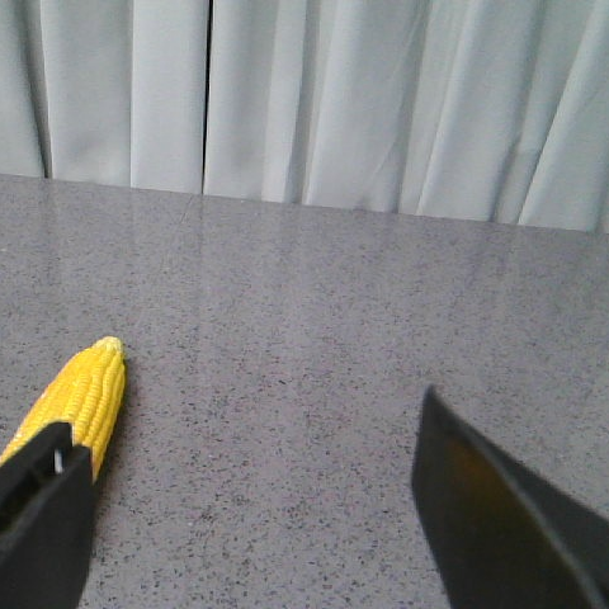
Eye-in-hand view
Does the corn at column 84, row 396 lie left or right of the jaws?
Left.
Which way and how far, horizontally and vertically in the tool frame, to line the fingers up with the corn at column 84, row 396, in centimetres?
Left: 9.6 centimetres and down: 12.0 centimetres.
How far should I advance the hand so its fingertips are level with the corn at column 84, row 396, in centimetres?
22.9 centimetres.
